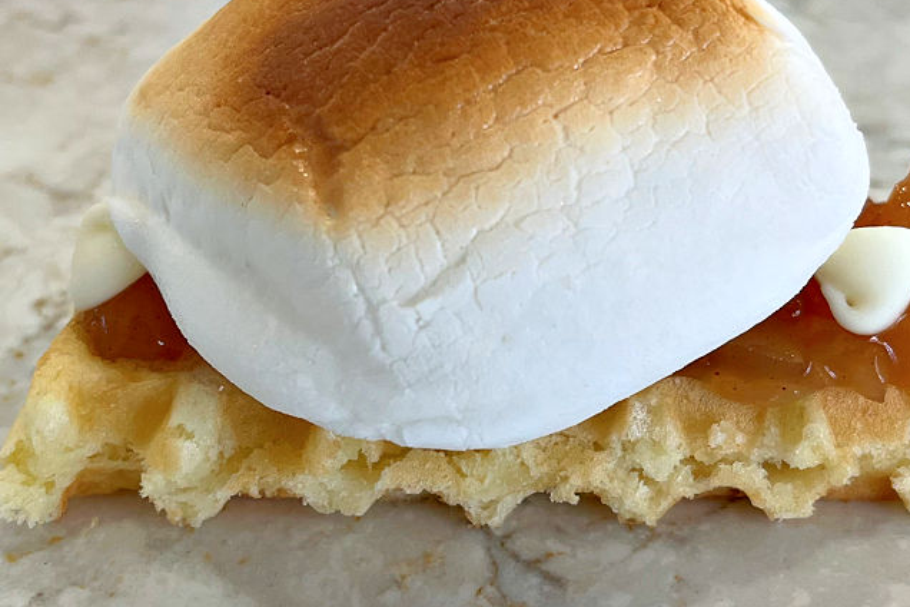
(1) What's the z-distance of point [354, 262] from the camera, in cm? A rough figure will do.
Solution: ~13 cm
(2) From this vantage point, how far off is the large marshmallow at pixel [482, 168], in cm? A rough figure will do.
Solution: ~13 cm
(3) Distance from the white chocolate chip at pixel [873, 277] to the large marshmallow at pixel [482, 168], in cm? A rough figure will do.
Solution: ~3 cm
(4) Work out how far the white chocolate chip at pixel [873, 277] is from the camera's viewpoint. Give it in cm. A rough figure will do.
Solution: ~14 cm
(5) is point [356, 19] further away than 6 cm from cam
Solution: yes
